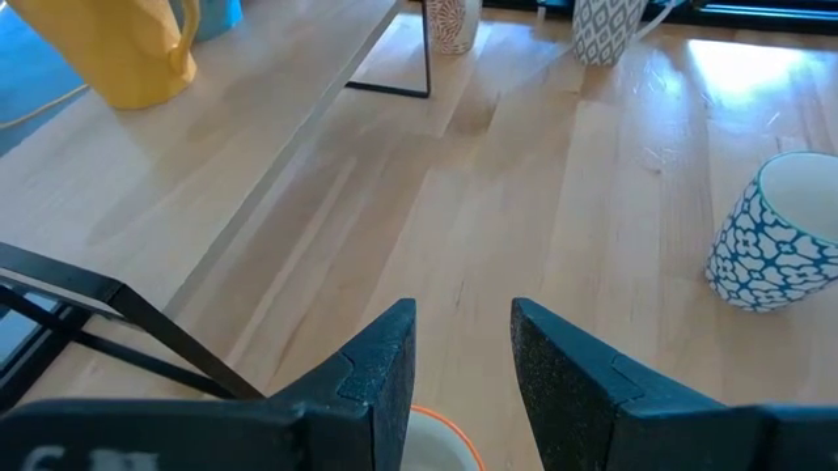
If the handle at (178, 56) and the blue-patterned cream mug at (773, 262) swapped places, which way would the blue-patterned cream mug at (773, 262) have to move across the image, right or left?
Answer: Left.
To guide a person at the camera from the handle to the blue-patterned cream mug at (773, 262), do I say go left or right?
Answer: Right.
